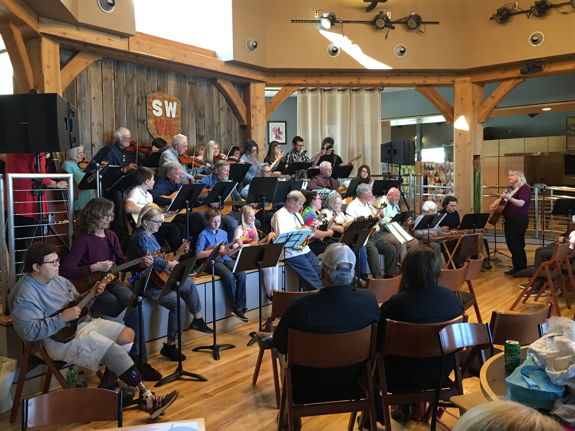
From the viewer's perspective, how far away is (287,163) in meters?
8.54

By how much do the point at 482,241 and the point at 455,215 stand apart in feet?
2.10

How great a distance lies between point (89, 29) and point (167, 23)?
67.0 inches

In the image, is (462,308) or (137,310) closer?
(462,308)

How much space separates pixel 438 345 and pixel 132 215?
353 cm

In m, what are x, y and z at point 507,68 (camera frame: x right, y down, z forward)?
(4.15, -2.77, 9.31)

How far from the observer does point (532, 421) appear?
91 centimetres

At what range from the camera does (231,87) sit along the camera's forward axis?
8719mm

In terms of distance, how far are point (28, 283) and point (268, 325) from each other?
1612 mm

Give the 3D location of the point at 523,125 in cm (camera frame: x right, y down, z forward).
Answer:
(649, -248, 1355)

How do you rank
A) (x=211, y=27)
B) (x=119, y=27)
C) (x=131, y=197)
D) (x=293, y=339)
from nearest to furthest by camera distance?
(x=293, y=339) < (x=131, y=197) < (x=119, y=27) < (x=211, y=27)

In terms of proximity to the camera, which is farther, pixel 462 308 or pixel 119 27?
pixel 119 27

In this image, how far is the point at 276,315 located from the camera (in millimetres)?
3648

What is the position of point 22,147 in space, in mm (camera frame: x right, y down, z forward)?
(-2238, -573, 4156)

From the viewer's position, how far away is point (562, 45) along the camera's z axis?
848 cm

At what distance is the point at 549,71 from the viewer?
8.84m

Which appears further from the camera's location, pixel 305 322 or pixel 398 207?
pixel 398 207

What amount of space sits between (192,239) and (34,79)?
104 inches

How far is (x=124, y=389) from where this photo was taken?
140 inches

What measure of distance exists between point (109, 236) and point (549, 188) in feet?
27.4

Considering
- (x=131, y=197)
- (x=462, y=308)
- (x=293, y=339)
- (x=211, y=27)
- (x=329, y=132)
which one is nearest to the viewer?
(x=293, y=339)

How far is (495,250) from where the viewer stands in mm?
9117

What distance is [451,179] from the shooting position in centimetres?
1239
